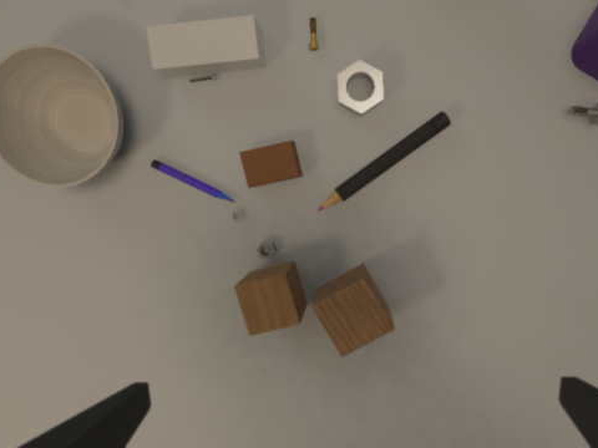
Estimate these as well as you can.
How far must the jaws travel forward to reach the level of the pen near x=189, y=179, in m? Estimated 0.253 meters.
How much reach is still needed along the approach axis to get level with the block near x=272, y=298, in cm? About 21.0 centimeters, forward only.
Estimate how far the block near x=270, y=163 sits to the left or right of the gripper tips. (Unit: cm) From here, 7.1 centimeters left.
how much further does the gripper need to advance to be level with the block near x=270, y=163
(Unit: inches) Looks like 9.5 inches.
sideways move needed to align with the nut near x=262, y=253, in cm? My estimate is 8.5 centimeters left.
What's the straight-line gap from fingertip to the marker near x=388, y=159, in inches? I'd put it at 9.9 inches.
